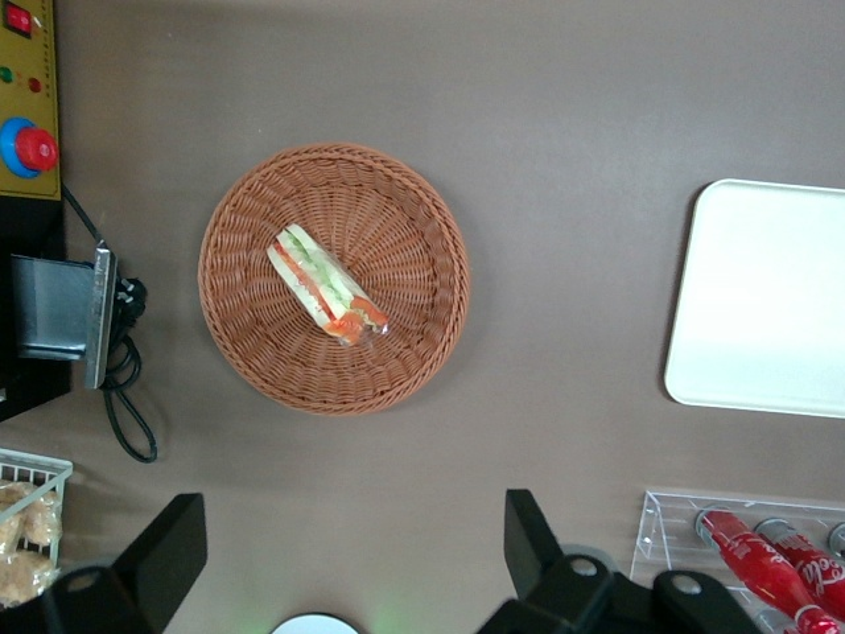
> Which would be easier to squeeze onto a nearly full shelf, the basket near (416, 225) or the sandwich?
the sandwich
> If a slot were cut just big enough for the sandwich to pass through lying flat, could the basket near (416, 225) also pass through it?
no
